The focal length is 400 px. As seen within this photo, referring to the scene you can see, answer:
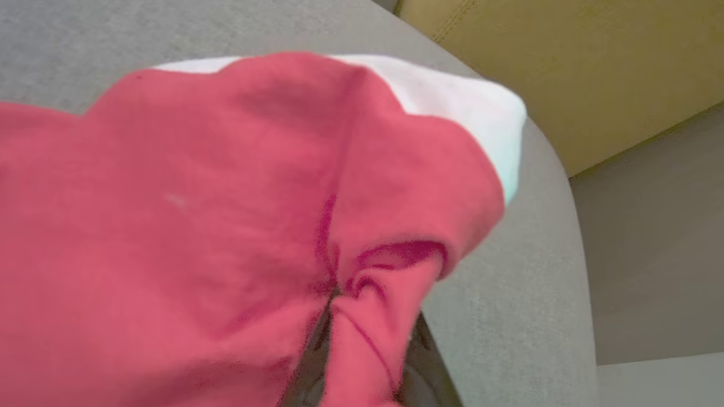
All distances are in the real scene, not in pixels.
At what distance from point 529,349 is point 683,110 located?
1.121ft

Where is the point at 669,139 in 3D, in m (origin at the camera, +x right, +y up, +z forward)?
(0.347, 0.072, 0.459)

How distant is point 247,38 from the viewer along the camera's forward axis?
22.2 centimetres

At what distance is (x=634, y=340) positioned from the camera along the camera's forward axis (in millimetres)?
486

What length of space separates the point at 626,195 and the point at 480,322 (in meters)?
0.368

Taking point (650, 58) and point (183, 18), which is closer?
point (183, 18)

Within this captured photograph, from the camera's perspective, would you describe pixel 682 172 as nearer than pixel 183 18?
No

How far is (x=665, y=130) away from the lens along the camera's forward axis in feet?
1.453

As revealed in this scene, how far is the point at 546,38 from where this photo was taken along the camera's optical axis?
37.2 centimetres

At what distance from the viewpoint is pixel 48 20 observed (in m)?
0.164

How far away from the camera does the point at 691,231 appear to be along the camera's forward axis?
416 mm

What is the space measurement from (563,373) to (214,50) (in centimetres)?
27.7

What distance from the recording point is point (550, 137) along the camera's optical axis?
1.530ft

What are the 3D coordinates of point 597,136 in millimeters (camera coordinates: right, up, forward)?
(262, 74, 458)

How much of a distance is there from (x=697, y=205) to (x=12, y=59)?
55.3 centimetres

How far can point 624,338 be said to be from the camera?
19.19 inches

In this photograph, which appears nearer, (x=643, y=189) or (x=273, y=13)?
(x=273, y=13)
